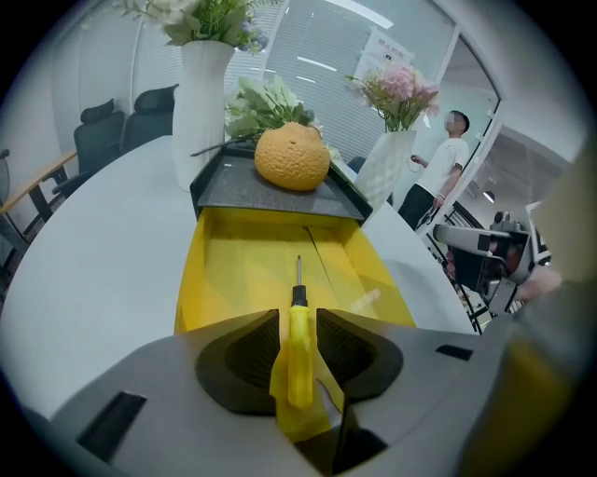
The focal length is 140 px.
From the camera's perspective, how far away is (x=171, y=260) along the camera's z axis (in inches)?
5.02

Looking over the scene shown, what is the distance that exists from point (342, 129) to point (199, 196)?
108.1cm

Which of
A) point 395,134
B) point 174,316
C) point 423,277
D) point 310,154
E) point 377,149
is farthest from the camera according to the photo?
point 423,277

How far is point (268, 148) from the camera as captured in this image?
0.135 metres

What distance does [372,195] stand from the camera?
0.221 metres

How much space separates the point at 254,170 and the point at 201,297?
0.555 ft

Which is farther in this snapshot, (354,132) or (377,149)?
(354,132)

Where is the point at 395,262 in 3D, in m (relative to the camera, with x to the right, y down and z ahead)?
(0.189, 0.043, 0.242)

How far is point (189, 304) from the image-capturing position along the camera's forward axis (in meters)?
0.084

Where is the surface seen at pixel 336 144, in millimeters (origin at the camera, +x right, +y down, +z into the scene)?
(276, -692, 884)

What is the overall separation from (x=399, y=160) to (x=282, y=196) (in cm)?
19.4

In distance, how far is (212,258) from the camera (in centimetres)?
13.9

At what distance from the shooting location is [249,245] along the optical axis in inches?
6.49

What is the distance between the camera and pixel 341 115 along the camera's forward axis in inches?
28.94

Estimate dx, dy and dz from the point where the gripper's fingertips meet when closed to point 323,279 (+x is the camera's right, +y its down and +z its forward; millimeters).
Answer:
(22, -7, 54)

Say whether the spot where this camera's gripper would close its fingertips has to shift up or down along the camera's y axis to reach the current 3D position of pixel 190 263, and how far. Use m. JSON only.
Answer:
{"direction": "up", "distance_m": 0.036}

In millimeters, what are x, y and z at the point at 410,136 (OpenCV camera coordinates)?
(173, -160, 151)

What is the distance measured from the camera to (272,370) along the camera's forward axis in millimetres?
96

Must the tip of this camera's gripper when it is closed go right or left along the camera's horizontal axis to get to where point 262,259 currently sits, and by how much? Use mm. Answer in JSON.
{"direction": "left", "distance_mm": 49}

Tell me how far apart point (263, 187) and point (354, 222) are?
12.9 cm

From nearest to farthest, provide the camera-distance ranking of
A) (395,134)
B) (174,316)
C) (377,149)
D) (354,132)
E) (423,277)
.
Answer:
1. (174,316)
2. (395,134)
3. (377,149)
4. (423,277)
5. (354,132)

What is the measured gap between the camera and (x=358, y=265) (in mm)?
180

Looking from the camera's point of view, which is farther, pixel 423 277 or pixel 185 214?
pixel 423 277

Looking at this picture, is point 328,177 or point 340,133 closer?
point 328,177

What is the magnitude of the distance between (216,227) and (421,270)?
396 millimetres

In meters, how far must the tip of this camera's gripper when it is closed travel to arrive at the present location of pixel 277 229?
0.115

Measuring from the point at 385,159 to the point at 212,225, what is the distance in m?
0.268
